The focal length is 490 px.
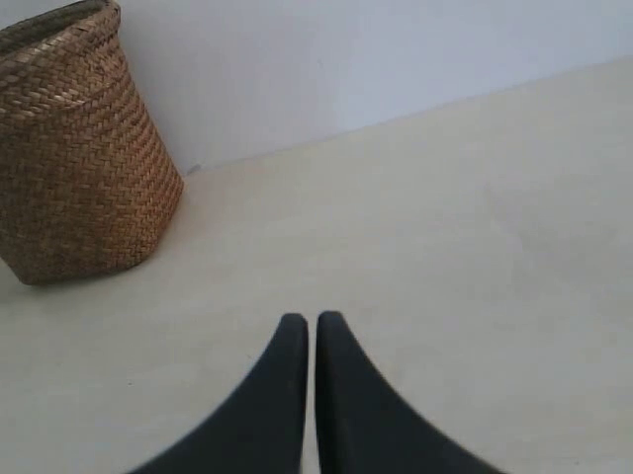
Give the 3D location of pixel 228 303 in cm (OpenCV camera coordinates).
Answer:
(-7.6, 7.7, 43.0)

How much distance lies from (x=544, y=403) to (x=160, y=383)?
0.267m

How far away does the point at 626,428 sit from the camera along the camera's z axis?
0.256m

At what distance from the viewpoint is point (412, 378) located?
1.036ft

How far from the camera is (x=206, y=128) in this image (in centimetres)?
64.4

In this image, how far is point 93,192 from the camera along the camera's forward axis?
47.8cm

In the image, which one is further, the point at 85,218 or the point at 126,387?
the point at 85,218

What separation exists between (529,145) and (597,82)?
0.509ft

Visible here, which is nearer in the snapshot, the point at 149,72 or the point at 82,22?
the point at 82,22

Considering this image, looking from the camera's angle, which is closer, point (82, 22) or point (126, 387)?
point (126, 387)

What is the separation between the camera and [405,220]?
1.503 ft

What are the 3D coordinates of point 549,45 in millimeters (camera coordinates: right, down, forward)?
(285, -208, 598)

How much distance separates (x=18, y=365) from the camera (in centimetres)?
44.1

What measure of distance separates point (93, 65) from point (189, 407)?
31.4cm

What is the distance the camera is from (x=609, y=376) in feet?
0.922

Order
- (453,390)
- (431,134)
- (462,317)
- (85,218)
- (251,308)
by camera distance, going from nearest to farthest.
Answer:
(453,390), (462,317), (251,308), (85,218), (431,134)

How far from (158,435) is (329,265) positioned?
188 mm

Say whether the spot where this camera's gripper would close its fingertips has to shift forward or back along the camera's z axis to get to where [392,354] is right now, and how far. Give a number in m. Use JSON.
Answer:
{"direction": "forward", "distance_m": 0.215}

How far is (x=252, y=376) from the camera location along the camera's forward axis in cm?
8.5

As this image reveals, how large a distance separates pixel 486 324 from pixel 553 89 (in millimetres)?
384

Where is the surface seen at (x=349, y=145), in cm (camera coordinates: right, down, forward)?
(4.4, -9.1, 62.2)

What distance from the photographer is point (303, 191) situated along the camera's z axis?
22.07 inches

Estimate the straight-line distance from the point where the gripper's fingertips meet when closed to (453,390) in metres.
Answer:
0.213

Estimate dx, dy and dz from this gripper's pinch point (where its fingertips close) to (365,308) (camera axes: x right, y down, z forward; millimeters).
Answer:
(40, 40, 258)

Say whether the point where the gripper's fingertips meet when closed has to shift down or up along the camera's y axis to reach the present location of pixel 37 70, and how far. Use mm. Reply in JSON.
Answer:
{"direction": "up", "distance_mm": 151}

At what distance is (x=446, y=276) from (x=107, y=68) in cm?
36.5

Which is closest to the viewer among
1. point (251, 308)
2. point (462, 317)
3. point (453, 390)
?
point (453, 390)
